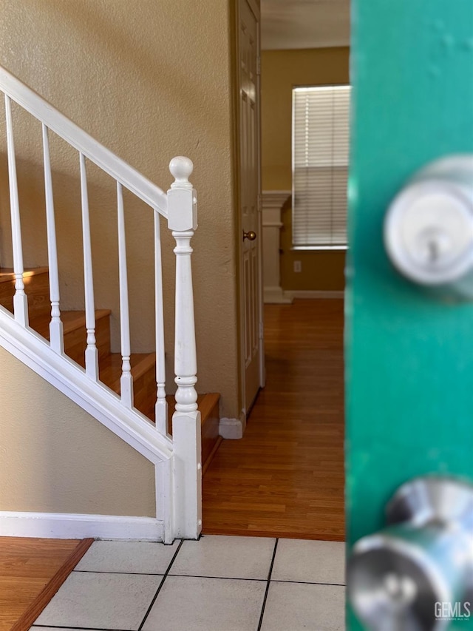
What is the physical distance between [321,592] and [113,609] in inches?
22.8

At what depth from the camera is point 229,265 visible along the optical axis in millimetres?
2906

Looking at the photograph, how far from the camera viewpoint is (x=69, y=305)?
308 centimetres

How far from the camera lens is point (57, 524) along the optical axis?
218 cm

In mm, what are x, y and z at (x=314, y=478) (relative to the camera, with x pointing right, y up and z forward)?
(318, -664, 2668)

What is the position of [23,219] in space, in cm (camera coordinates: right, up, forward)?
(-99, 45, 303)

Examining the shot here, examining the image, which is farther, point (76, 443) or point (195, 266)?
point (195, 266)

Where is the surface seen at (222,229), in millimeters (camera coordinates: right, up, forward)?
(-64, 378, 2881)

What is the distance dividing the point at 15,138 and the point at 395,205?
3.00 metres

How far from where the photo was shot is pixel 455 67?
0.27 m

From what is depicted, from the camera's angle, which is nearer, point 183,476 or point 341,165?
point 183,476

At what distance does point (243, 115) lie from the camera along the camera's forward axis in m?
3.17

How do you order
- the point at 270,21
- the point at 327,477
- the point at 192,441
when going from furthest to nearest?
the point at 270,21 > the point at 327,477 > the point at 192,441

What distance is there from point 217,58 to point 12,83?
1040mm

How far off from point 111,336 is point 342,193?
4.67 m

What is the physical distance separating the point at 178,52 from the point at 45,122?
978 mm

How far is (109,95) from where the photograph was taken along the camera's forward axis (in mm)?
2842

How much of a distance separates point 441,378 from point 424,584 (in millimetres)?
91

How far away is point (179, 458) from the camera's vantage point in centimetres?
212

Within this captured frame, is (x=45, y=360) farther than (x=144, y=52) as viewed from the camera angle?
No

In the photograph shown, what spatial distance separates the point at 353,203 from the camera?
275 millimetres

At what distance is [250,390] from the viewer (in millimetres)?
3602

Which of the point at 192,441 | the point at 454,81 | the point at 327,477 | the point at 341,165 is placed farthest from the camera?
the point at 341,165
